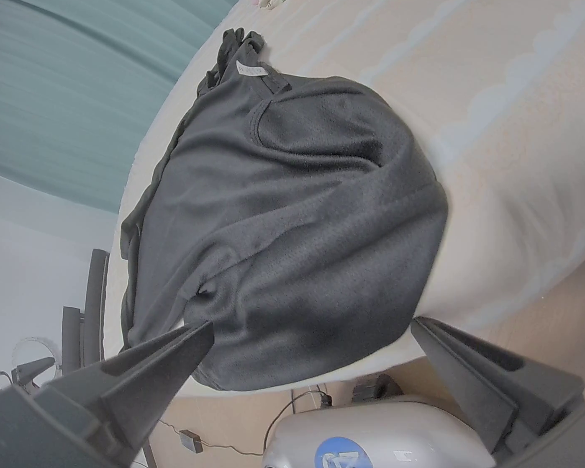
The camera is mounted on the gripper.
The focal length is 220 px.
farther of the spot at (x=224, y=238) and the spot at (x=486, y=127): The spot at (x=224, y=238).
direct distance the spot at (x=465, y=230)–the spot at (x=321, y=312): 2.8 inches.
the spot at (x=465, y=230) or the spot at (x=128, y=158) in front: The spot at (x=465, y=230).
camera range to the spot at (x=124, y=279): 19.4 inches.
viewer distance to the spot at (x=385, y=323): 3.3 inches.
point-to-point distance the spot at (x=486, y=127)–the spot at (x=385, y=323): 3.8 inches.
the spot at (x=321, y=312) depth value: 3.7 inches.
the spot at (x=224, y=238) to the spot at (x=124, y=279) straight line: 21.4 inches.
